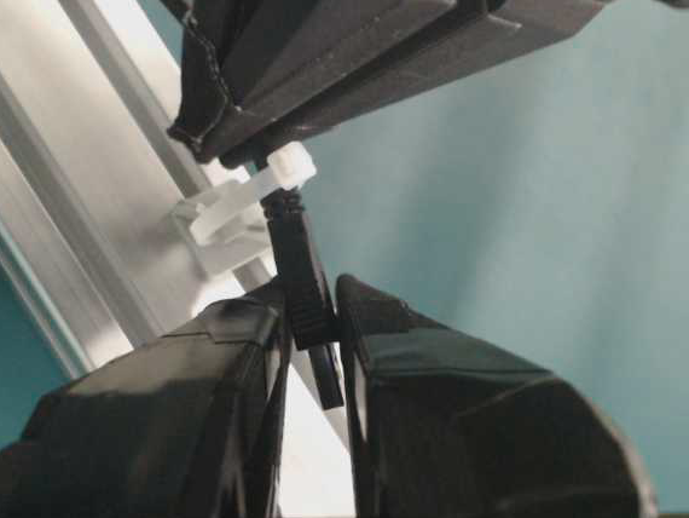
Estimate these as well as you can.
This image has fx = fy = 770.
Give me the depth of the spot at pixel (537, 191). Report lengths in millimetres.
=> 268 mm.
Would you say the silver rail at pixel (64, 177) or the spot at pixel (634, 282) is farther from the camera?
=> The spot at pixel (634, 282).
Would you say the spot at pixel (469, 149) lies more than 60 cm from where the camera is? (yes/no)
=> No.
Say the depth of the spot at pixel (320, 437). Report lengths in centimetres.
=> 18.0 cm.
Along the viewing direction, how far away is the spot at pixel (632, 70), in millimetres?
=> 308 mm.
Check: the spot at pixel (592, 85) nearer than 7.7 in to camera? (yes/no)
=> No.
